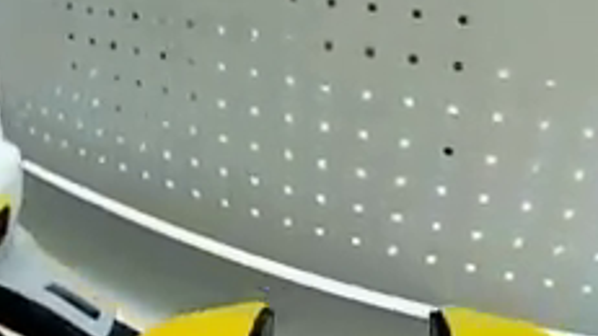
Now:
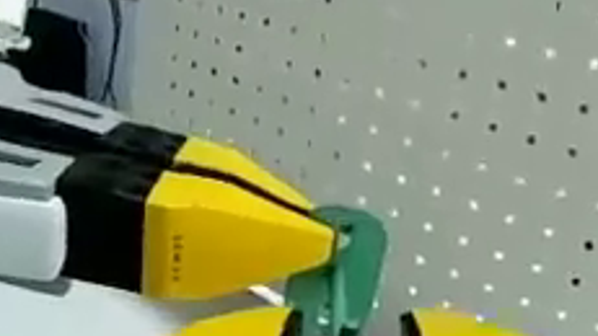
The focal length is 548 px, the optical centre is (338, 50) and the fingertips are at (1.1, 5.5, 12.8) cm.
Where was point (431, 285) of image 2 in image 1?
[336, 223]
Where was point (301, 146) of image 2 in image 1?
[186, 100]
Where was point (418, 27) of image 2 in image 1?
out of view
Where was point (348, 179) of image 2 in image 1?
[238, 127]
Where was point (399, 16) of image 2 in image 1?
out of view
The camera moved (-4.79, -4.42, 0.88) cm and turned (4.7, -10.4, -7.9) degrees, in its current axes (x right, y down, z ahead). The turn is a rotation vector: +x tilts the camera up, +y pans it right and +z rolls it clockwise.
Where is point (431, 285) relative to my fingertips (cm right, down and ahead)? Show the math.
Match in image 1: (336, 223)
Lens distortion: too large to triangulate
Depth by eye ≈ 33.8 cm
Right of the camera ≈ 6.1 cm
Down from the camera ≈ 15.7 cm
Offset = (right, down, depth) − fingertips = (6.1, 15.7, 33.8) − (1.1, 5.5, 12.8) = (5.0, 10.2, 21.0) cm
Between the fingers? no
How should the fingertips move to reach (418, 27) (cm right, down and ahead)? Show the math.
Match in image 1: out of view, so can't triangulate
Depth by eye ≈ 33.0 cm
Right of the camera = (x − centre x) × depth / focal length = (418 − 338) × 33.0 / 548 = 4.8 cm
Down from the camera = (y − centre y) × depth / focal length = (27 − 50) × 33.0 / 548 = -1.4 cm
Offset = (right, down, depth) − fingertips = (4.8, -1.4, 33.0) − (1.1, 5.5, 12.8) = (3.7, -6.9, 20.2) cm
Between the fingers? no
